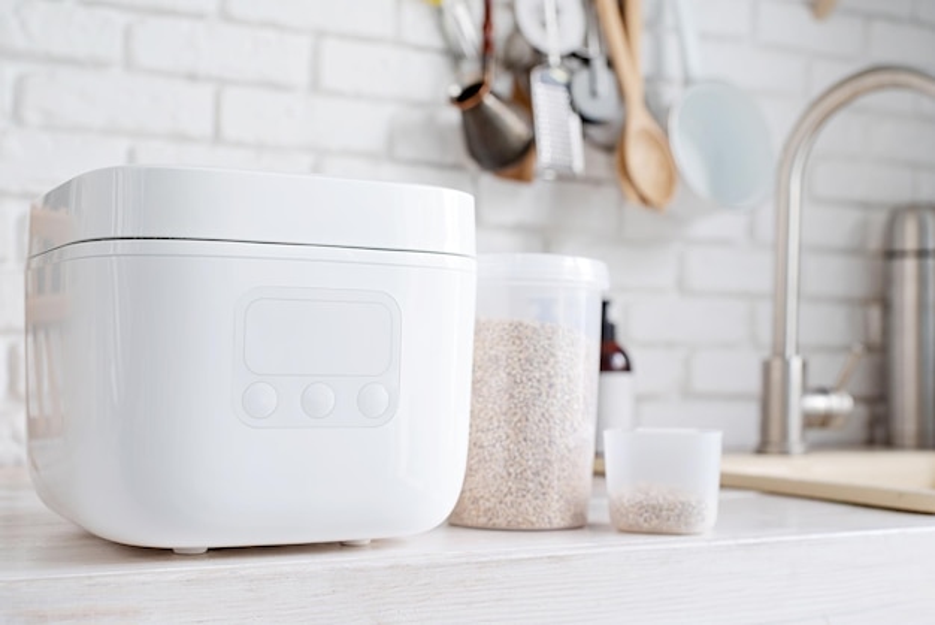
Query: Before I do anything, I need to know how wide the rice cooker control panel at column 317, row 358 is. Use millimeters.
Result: Probably around 90 mm.
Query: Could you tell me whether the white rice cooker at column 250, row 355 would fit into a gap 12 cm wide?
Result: no
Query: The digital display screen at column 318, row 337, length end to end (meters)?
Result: Best guess, 0.082 m.
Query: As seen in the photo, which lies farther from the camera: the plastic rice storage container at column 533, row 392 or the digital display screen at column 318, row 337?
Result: The plastic rice storage container is the farther one.
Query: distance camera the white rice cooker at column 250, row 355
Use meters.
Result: I'd estimate 1.003 m.
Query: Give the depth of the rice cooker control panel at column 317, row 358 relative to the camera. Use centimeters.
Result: Approximately 101.9 cm.
